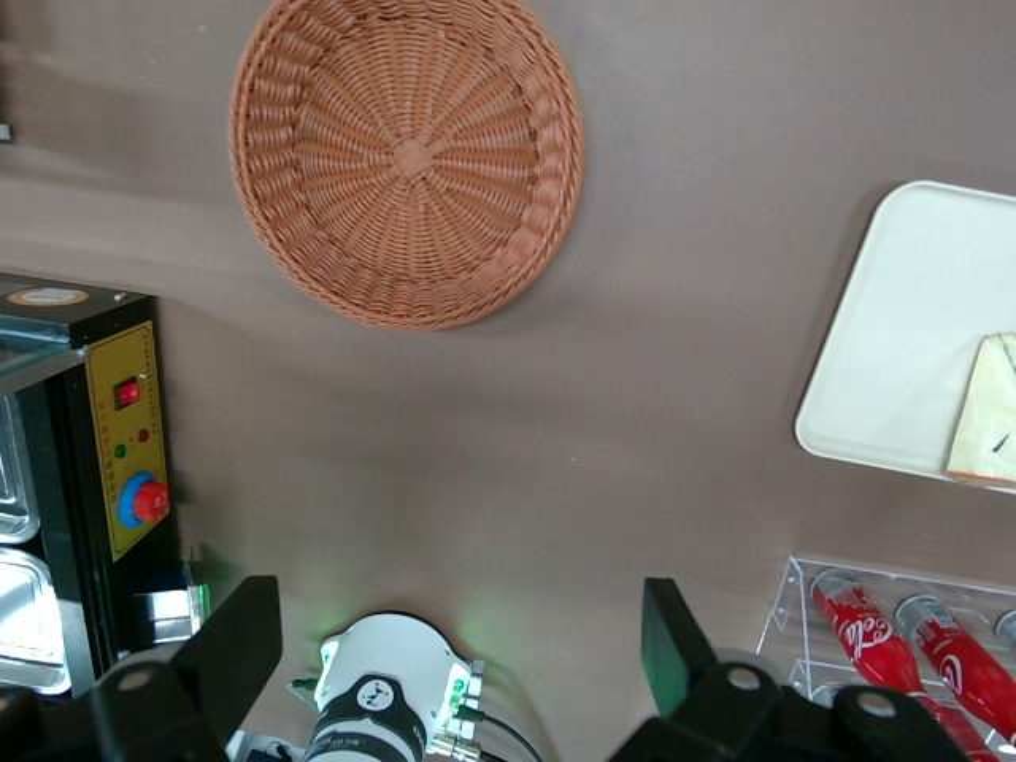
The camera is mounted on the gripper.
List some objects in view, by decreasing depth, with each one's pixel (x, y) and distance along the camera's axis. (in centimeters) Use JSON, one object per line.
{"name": "clear plastic bin", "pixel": [797, 638], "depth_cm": 70.6}
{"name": "silver metal tray", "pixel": [19, 518], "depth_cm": 60.5}
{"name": "red soda bottle", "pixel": [873, 646], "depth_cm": 57.1}
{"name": "red soda bottle", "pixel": [983, 688], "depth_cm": 56.8}
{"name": "white rectangular tray", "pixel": [934, 275], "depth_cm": 55.0}
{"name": "round wicker basket", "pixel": [407, 164], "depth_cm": 54.8}

